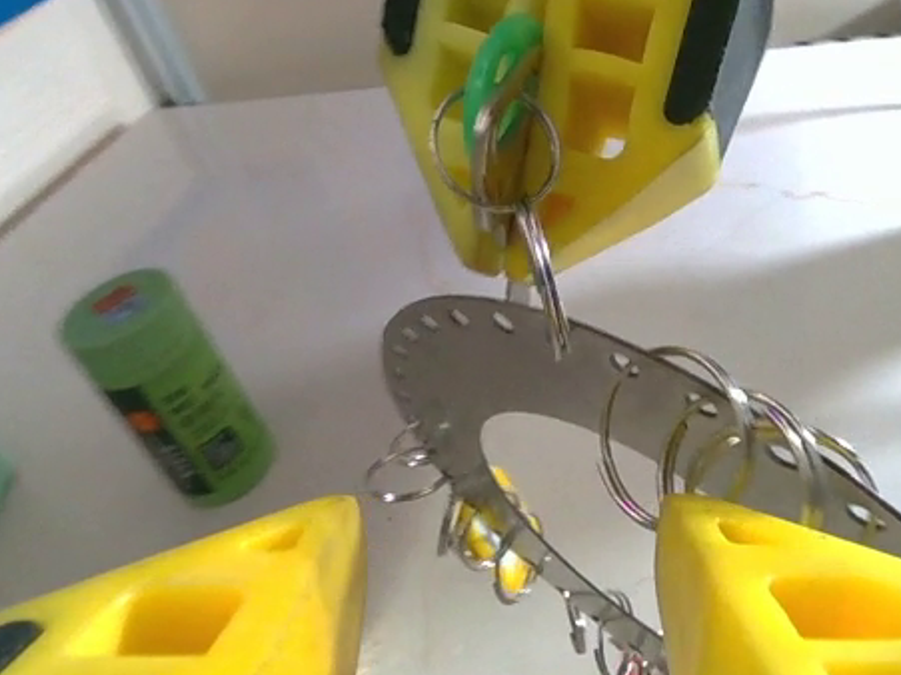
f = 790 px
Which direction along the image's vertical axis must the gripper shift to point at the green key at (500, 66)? up
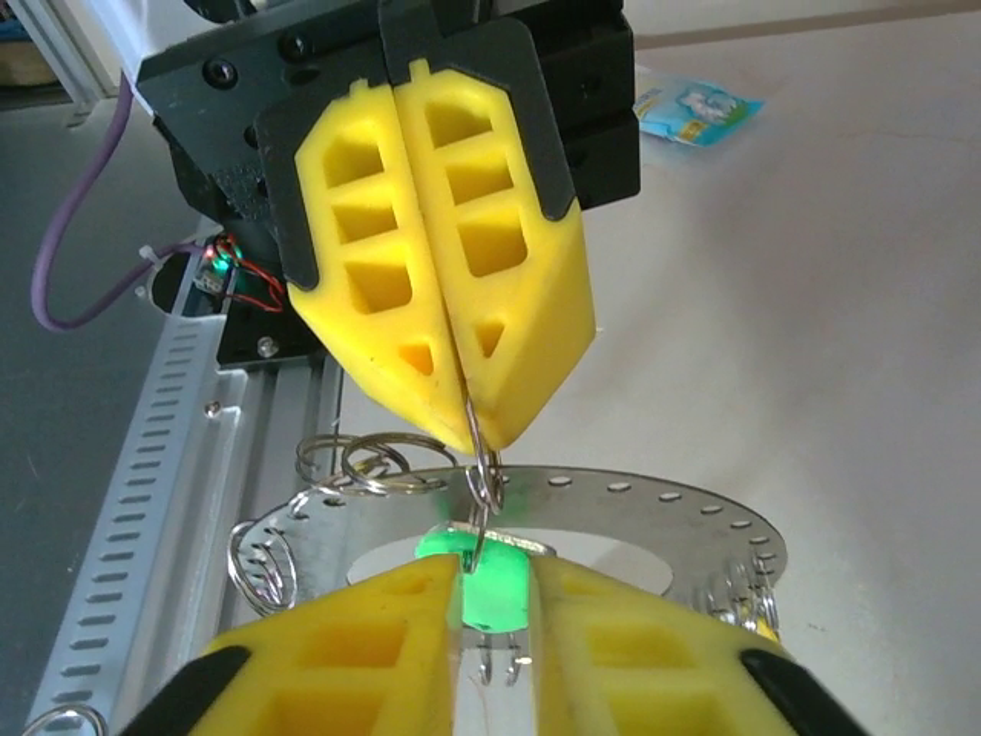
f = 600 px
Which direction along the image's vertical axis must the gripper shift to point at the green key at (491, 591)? down
